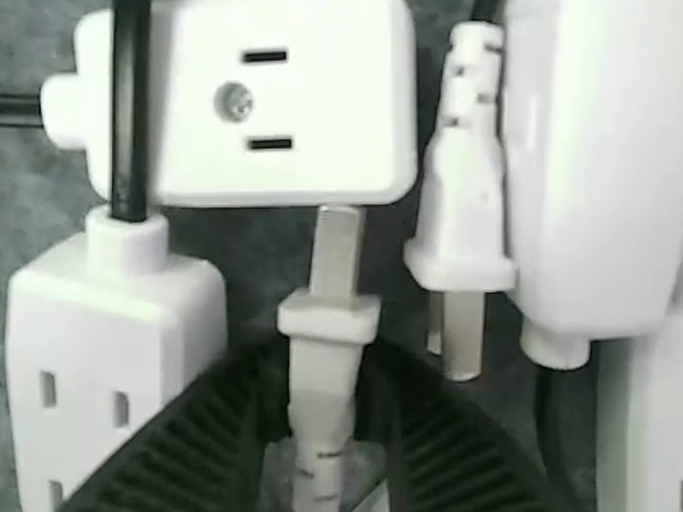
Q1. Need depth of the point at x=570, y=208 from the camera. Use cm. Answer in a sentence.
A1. The distance from the camera to the point at x=570, y=208 is 9.2cm.

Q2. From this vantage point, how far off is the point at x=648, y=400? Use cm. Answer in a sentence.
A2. The distance from the camera to the point at x=648, y=400 comes out to 10.4cm.

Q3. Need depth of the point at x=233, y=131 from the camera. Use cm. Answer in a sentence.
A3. The camera depth at the point at x=233, y=131 is 10.3cm.

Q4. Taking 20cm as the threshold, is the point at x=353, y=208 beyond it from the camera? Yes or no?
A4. No

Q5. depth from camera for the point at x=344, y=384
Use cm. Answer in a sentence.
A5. Relative to the camera, the point at x=344, y=384 sits at a depth of 11.0cm.

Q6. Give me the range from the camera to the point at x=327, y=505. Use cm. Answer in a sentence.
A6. The point at x=327, y=505 sits 11.6cm from the camera.

